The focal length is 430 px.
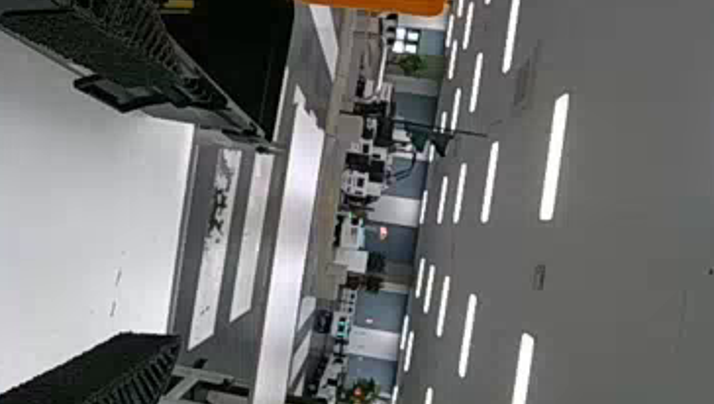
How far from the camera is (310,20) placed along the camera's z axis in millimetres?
4645

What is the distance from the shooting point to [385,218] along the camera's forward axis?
13888mm

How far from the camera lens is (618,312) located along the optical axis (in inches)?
113.01

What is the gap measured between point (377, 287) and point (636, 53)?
11435 millimetres

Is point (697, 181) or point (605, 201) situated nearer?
point (697, 181)

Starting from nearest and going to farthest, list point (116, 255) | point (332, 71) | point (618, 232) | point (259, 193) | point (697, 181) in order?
1. point (116, 255)
2. point (697, 181)
3. point (618, 232)
4. point (259, 193)
5. point (332, 71)

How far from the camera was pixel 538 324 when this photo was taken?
13.565 feet

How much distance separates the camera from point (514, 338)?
469.5 cm

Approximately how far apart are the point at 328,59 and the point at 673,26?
13.772 ft

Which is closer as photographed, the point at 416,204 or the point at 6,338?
the point at 6,338

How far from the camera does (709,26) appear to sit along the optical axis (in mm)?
2508

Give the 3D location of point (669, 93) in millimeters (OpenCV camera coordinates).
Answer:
(1968, -687, 2744)

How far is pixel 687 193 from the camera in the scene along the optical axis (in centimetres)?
243.8

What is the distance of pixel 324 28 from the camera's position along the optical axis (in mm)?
5467

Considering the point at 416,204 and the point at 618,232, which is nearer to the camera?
the point at 618,232

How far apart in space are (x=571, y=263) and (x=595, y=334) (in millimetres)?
730

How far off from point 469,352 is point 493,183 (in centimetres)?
260.2

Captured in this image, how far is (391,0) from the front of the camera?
0.506 metres

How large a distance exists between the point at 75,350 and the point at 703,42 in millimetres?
3294

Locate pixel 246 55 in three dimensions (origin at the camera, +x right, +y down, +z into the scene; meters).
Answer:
(-0.133, -0.175, 0.506)

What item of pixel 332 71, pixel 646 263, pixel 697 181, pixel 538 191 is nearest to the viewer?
pixel 697 181

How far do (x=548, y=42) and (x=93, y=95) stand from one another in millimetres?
5771

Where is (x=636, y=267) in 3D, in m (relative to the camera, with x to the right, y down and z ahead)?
(1.789, 0.422, 2.766)
